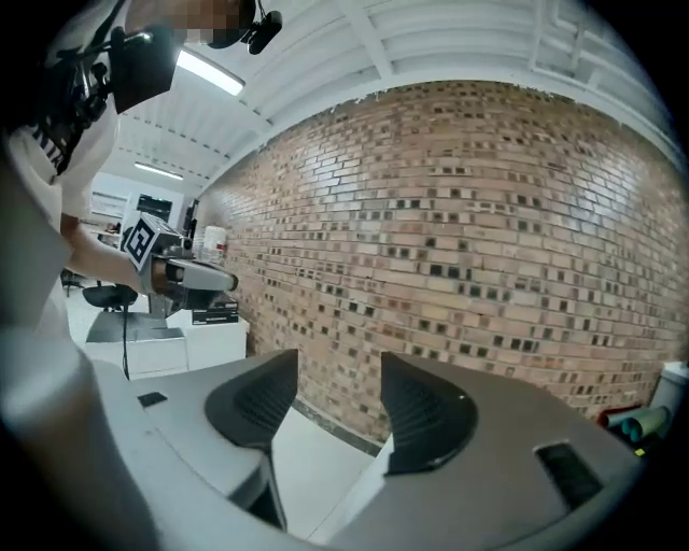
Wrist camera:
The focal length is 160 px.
For this image, determine the depth of point (x=239, y=164). It's roughly 1.947 meters from the lens.
With point (x=396, y=157) as zero, what's the depth of point (x=276, y=274)? I'd say 0.424 meters.
Which one is deeper in the image, point (x=388, y=267) or point (x=239, y=351)? I think point (x=239, y=351).
How far from the camera would you say point (x=240, y=158) is? I'd estimate 1.979 meters.
What's the straight distance from point (x=388, y=267) over to point (x=239, y=351)? Around 1.362 meters.
